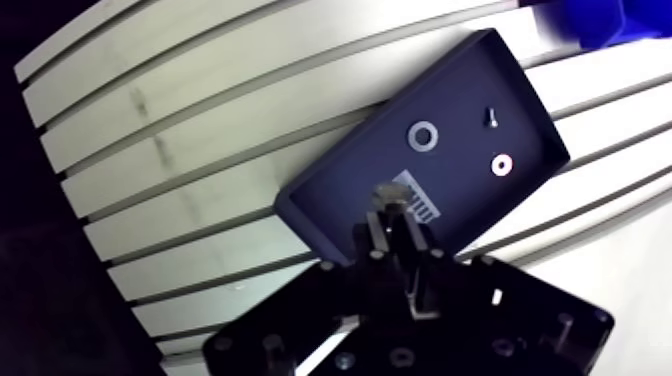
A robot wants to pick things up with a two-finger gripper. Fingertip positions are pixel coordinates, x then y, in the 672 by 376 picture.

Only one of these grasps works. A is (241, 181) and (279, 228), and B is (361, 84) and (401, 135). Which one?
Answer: B

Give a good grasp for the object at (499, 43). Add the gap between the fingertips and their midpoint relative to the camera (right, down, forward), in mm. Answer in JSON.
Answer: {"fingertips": [[367, 97], [391, 125]], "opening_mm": 27, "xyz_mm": [42, -59, 274]}

